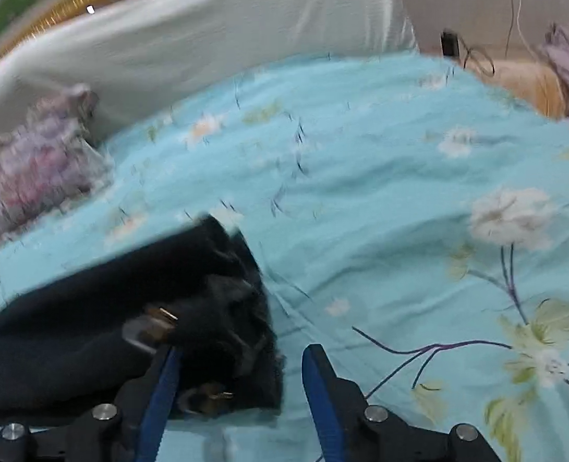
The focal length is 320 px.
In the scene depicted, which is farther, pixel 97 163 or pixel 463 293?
pixel 97 163

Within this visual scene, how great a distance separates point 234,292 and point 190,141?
0.425 m

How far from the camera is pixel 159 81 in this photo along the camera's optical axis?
582mm

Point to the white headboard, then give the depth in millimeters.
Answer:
(165, 45), 556 millimeters

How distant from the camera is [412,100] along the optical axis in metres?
0.398

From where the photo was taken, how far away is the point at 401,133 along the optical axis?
12.46 inches

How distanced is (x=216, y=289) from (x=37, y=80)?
71.9 cm

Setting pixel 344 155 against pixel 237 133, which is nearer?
pixel 344 155

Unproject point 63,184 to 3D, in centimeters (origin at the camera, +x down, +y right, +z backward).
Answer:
(-10.5, -42.7, -51.9)

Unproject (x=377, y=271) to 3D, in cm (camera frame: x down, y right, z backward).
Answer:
(2.1, 5.2, -17.3)

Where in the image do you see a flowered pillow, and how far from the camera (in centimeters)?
(34, 175), 50.7 centimeters

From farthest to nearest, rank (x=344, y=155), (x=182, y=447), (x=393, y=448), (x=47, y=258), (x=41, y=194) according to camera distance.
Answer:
(x=41, y=194) → (x=47, y=258) → (x=344, y=155) → (x=182, y=447) → (x=393, y=448)

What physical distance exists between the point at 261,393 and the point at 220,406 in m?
0.021

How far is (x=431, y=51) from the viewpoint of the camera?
726 mm

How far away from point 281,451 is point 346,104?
44.1 cm

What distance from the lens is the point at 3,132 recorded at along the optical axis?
516 millimetres

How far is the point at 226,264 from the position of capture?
0.162 metres

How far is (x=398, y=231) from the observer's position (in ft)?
0.578

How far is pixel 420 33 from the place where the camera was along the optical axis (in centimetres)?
68.7
